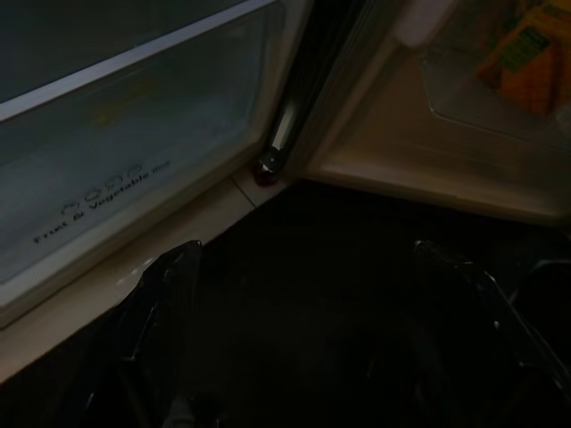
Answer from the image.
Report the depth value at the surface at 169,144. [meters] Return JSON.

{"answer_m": 0.413}

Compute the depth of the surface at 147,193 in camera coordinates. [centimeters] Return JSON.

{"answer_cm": 41.5}

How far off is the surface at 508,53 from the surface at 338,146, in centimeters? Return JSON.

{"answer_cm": 21.0}

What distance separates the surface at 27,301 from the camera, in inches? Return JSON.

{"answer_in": 14.6}

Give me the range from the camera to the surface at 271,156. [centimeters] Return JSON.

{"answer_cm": 52.8}

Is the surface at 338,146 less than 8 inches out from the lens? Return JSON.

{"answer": false}

